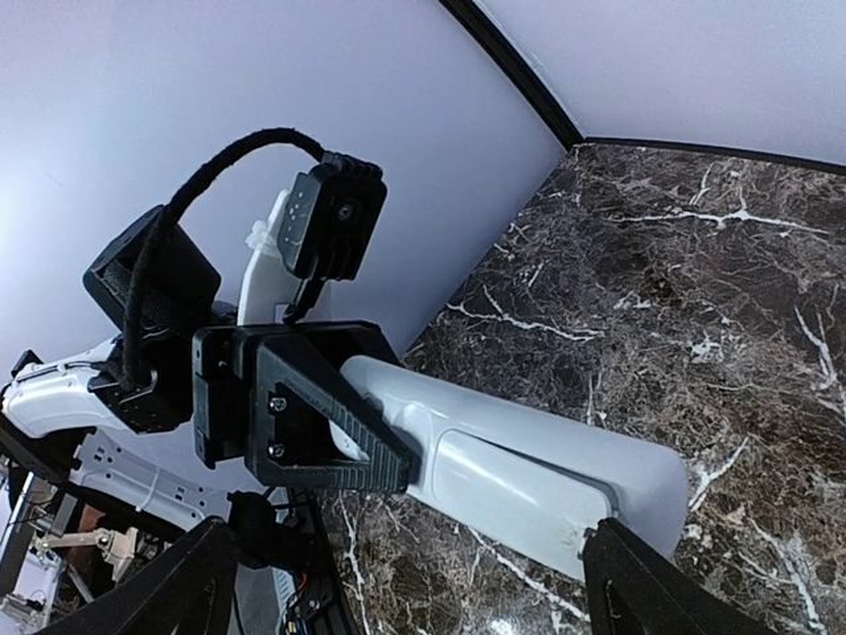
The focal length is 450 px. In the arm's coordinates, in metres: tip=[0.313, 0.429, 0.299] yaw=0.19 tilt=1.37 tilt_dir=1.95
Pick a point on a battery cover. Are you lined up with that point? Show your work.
Battery cover: at (522, 483)
Spot straight below the gripper: (686, 618)
Gap right in the image ~ 0.016 m, ignoring height (the point only appears left of the landing spot because of the viewpoint)
Gap up in the image ~ 0.022 m
Image right, in the arm's axes = (cos(yaw), sin(yaw)) = (cos(0.19), sin(0.19)) = (0.982, 0.189)
Image up, in the arm's axes = (-sin(yaw), cos(yaw)) = (-0.189, 0.982)
Move = gap right * image right + gap up * image up = 0.016 * (0.982, 0.189) + 0.022 * (-0.189, 0.982) = (0.012, 0.025) m
Goal = tip + move = (0.313, 0.429) + (0.012, 0.025) = (0.325, 0.454) m
Distance to move = sqrt(0.012**2 + 0.025**2) = 0.028 m
Lined up (within 0.02 m)? 0.028 >= 0.02, so no
